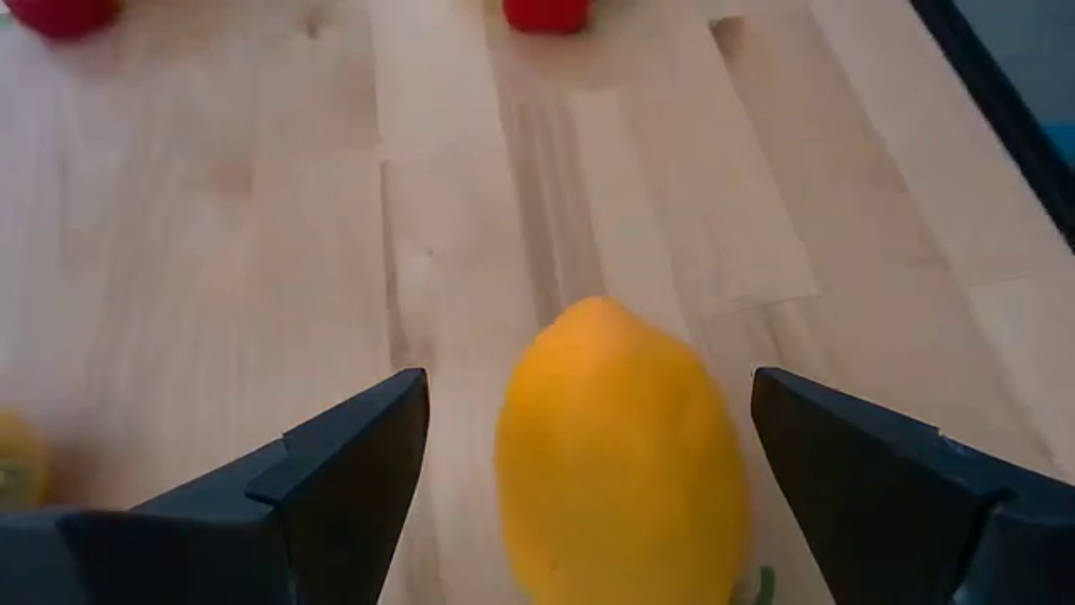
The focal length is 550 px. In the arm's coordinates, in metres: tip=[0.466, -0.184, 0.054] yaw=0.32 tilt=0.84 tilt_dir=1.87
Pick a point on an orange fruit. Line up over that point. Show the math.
Orange fruit: at (622, 446)
Going straight down, the gripper lands at: (592, 403)
Gap right in the image ≈ 0.005 m
Gap up in the image ≈ -0.009 m
Image right, in the arm's axes = (cos(yaw), sin(yaw)) = (cos(0.32), sin(0.32)) = (0.949, 0.315)
Image up, in the arm's axes = (-sin(yaw), cos(yaw)) = (-0.315, 0.949)
Move = gap right × image right + gap up × image up = 0.005 × (0.949, 0.315) + (-0.009) × (-0.315, 0.949) = (0.008, -0.007) m
Target = tip + move = (0.466, -0.184) + (0.008, -0.007) = (0.474, -0.191) m
Distance to move = √(0.008² + (-0.007)²) = 0.011 m
Already lined up (within 0.02 m)? 0.011 < 0.02, so yes
